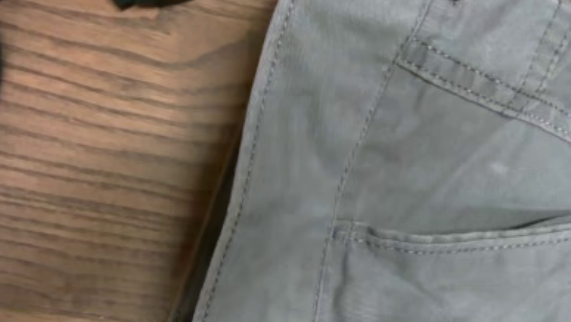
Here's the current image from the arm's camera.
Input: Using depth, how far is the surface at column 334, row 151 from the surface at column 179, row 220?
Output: 6.5 centimeters
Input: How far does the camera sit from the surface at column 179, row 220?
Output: 18.7 centimeters
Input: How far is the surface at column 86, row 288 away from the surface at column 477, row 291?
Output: 15.5 centimeters
